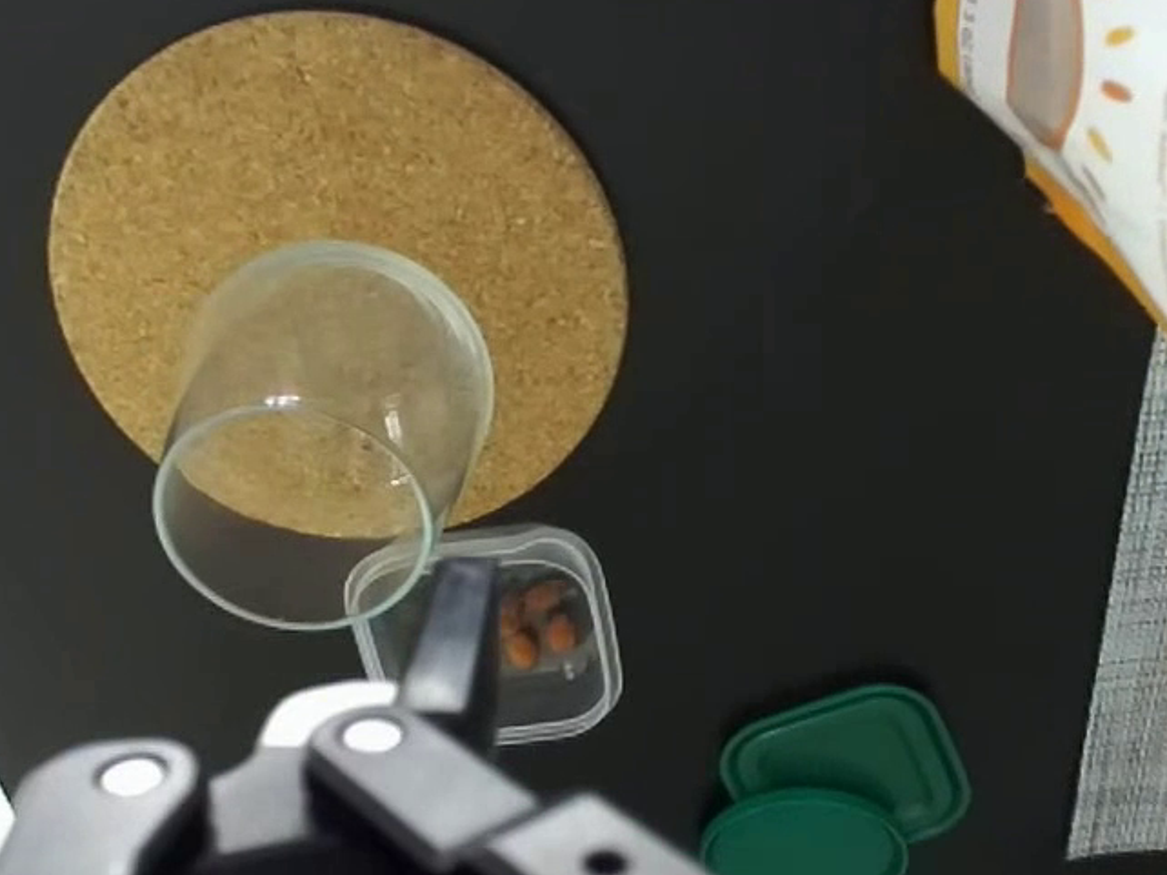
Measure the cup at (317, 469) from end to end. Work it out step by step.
Physical span ≈ 12.4 cm
Edge pixels: (282, 629), (368, 245)
Span in pixels = √((368 − 282)² + (629 − 245)²) = 394 px
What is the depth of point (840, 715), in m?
0.525
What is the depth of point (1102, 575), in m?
0.493
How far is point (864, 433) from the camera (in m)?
0.460
